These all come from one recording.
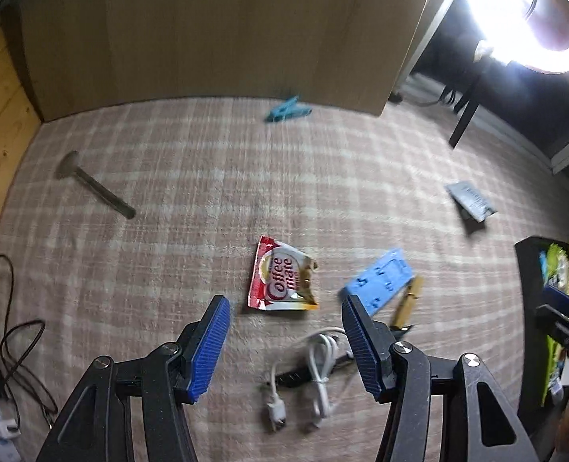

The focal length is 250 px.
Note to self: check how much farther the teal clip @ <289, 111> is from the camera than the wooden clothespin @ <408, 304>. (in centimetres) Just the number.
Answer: 6.1
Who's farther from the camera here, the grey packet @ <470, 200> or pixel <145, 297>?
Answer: grey packet @ <470, 200>
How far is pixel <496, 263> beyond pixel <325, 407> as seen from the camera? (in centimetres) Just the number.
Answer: 9.6
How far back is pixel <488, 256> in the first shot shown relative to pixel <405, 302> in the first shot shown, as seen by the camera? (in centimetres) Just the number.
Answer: 4.3
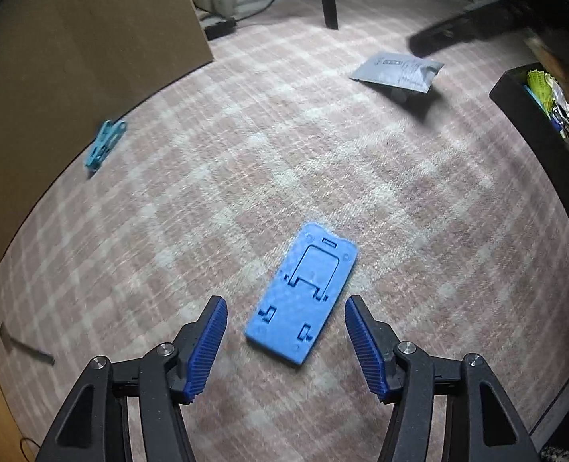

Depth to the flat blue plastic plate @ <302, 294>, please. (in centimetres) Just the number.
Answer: 13.3
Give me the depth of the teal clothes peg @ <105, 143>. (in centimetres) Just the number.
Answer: 17.3
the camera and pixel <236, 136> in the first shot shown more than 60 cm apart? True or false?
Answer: False
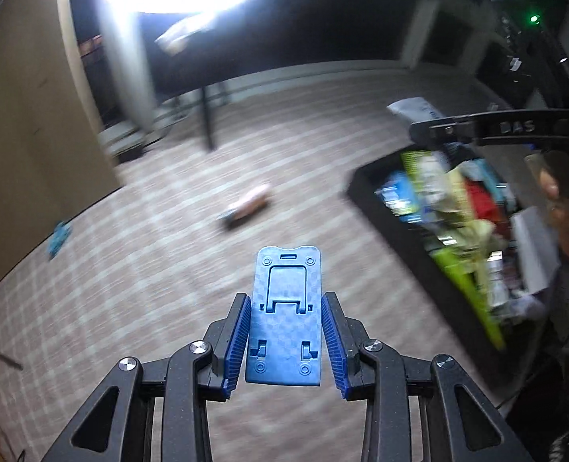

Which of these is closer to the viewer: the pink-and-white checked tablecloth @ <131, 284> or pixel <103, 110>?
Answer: pink-and-white checked tablecloth @ <131, 284>
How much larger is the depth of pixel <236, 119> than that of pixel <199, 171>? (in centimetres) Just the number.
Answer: 6.2
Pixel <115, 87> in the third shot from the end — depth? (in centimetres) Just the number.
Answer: 25.0
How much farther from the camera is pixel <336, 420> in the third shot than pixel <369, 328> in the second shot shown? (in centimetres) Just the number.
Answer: 9.2
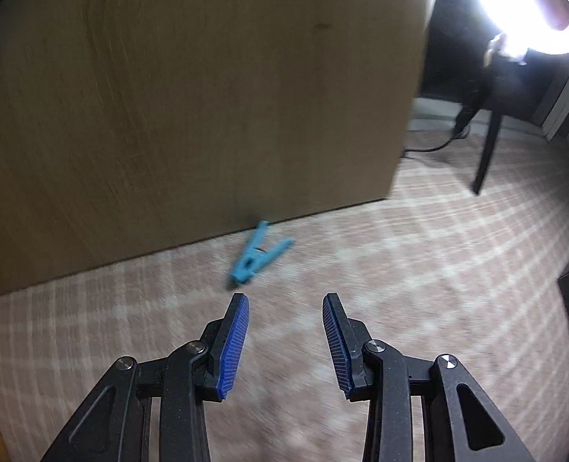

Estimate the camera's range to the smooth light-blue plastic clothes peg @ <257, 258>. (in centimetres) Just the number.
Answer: 18.0
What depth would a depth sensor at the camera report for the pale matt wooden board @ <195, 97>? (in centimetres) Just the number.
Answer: 11.2
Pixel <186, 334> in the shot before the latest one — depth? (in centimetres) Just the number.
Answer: 21.4
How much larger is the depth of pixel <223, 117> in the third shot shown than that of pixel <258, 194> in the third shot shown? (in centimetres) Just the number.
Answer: 8.7
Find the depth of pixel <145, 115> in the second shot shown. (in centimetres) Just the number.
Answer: 18.6
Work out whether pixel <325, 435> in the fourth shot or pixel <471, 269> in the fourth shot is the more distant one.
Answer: pixel <471, 269> in the fourth shot
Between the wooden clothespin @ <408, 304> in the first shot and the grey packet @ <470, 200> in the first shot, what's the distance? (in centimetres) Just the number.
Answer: 20.3
